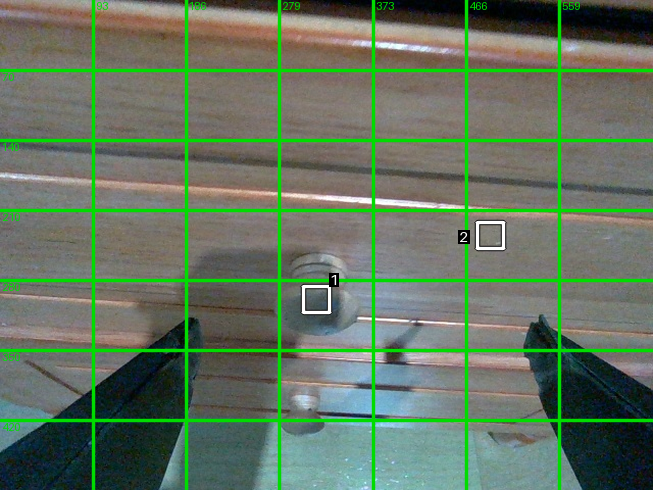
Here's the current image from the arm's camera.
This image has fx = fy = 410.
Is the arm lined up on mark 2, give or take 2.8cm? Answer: Nope.
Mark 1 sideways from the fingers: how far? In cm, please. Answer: 1.1 left
